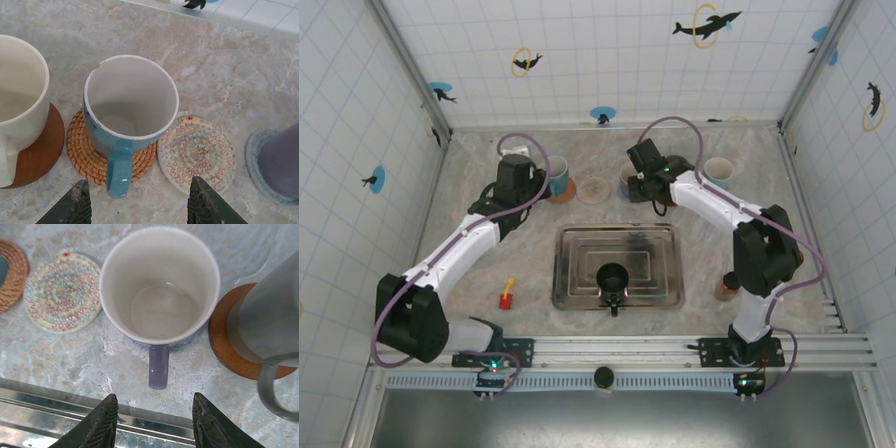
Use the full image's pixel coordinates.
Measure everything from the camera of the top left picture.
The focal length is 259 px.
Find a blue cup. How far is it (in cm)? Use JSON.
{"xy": [131, 102], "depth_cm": 28.6}
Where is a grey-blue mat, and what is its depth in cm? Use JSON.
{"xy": [254, 156], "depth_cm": 34.7}
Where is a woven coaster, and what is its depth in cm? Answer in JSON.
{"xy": [196, 153], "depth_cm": 32.5}
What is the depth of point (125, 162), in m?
0.206
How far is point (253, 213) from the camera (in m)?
0.313
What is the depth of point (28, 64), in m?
0.222
